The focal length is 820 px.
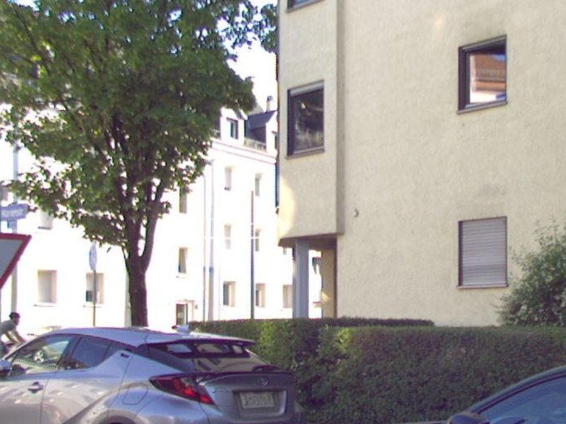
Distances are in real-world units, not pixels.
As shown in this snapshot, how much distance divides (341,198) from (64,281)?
80.3 ft

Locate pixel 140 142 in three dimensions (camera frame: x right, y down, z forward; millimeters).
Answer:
(-2907, -1364, 17187)

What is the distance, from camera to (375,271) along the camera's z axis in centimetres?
1397

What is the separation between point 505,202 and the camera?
12302 mm

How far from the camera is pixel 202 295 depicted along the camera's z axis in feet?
141

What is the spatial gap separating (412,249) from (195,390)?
25.0 ft

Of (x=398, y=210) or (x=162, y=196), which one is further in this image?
(x=162, y=196)

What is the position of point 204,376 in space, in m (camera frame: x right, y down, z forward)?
(-0.61, 1.24, 6.29)

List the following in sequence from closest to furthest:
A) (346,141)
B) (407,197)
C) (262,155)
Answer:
1. (407,197)
2. (346,141)
3. (262,155)

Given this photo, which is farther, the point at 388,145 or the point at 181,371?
the point at 388,145

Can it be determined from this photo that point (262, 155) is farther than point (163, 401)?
Yes

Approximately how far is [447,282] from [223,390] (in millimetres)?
7195

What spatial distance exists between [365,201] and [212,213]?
1188 inches

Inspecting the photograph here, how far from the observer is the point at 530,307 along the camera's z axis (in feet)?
32.3

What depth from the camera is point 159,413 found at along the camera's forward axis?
6151 mm

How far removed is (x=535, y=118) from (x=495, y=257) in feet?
6.81

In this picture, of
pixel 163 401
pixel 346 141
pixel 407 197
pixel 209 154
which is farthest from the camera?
pixel 209 154

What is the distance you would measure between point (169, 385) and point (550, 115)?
8.08 meters

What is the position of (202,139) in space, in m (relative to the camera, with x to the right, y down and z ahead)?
(-1.80, -1.58, 19.04)

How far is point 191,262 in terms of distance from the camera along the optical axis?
42.6m

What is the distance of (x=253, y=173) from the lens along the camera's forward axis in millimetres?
46877

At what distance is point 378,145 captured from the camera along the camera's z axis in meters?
14.2

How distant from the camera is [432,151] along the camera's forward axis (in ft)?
43.9
